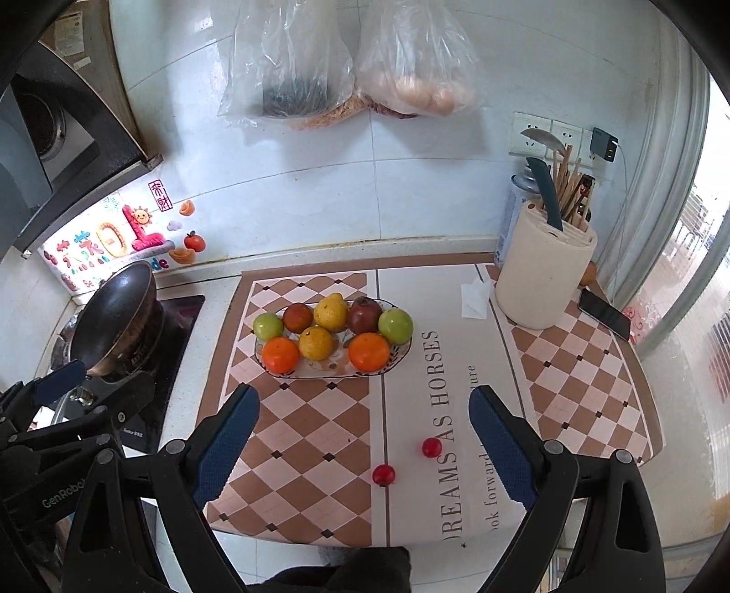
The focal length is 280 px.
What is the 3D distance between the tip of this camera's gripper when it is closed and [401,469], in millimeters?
299

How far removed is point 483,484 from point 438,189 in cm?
52.6

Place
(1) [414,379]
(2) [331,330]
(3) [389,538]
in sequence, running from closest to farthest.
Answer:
1. (3) [389,538]
2. (1) [414,379]
3. (2) [331,330]

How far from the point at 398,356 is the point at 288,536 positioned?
1.105 feet

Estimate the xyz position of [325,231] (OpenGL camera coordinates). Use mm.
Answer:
(-83, 169, -594)

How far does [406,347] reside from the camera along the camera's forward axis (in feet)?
1.494

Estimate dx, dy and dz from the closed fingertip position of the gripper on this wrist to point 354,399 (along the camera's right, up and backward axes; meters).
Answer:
(-0.014, -0.106, -0.303)

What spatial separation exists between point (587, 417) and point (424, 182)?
0.534 m

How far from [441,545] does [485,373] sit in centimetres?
28.6

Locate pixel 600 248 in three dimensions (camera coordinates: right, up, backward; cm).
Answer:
(63.3, 16.4, -54.1)

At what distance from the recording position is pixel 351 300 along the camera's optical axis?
1.746 feet

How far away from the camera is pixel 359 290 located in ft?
1.913

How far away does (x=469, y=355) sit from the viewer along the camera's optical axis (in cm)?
46.1

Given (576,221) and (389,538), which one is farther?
(576,221)

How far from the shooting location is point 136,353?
0.434m

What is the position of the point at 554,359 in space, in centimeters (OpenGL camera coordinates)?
(35.1, -9.2, -42.7)

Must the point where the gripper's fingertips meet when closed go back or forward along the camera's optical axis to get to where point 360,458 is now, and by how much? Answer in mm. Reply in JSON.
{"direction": "forward", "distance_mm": 241}

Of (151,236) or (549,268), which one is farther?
(151,236)

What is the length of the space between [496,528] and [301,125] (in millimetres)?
668

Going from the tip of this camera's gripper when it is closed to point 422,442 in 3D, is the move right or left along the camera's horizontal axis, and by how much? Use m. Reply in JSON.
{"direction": "right", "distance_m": 0.087}

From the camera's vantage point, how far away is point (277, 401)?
0.441 metres

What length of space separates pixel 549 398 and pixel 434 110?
48.1cm

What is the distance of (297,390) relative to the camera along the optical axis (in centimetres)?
45.1

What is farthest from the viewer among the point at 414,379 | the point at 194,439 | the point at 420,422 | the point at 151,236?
the point at 151,236

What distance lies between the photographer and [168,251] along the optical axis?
0.595 m

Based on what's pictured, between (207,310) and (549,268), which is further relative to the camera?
(207,310)

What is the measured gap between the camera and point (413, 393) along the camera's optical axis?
0.429 meters
